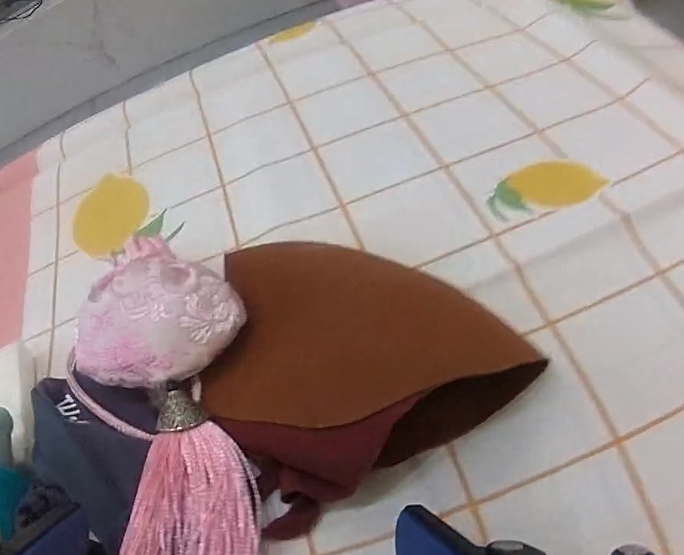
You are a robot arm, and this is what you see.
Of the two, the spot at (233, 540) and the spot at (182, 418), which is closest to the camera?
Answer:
the spot at (233, 540)
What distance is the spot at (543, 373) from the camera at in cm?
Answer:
17.2 cm
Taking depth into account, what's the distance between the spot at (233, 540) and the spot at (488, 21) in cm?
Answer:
31.4 cm
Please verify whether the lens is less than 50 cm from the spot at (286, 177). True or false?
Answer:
true
